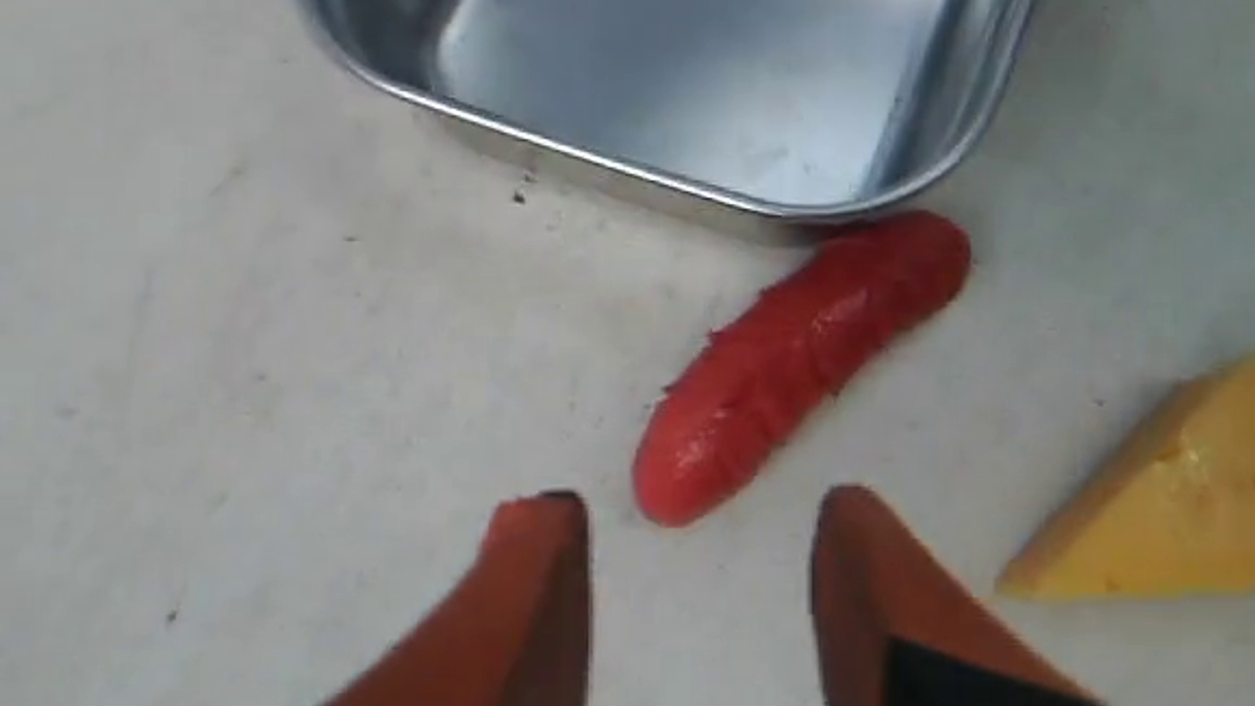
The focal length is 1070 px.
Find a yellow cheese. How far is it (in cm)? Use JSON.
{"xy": [1223, 498], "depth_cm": 21.2}
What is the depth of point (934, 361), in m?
0.249
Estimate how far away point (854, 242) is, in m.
0.241
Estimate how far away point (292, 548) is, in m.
0.241
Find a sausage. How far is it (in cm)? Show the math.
Position in the image: (884, 276)
Edges: (636, 493), (941, 218)
Apparent size = sqrt((941 - 636)**2 + (493 - 218)**2) = 411 px
Actual size ~ 9.4 cm
Distance = focal length * actual size / apparent size = 1070 * 9.4 / 411 = 24.5 cm
